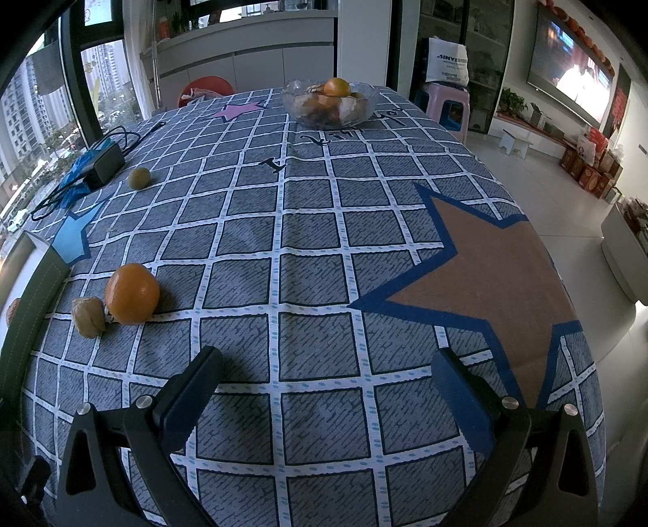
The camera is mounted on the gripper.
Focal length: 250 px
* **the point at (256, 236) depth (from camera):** 15.6 cm
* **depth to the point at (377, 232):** 15.9 cm
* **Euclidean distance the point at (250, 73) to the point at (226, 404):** 155.6 cm
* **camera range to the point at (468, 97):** 107.1 cm
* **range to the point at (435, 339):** 11.6 cm
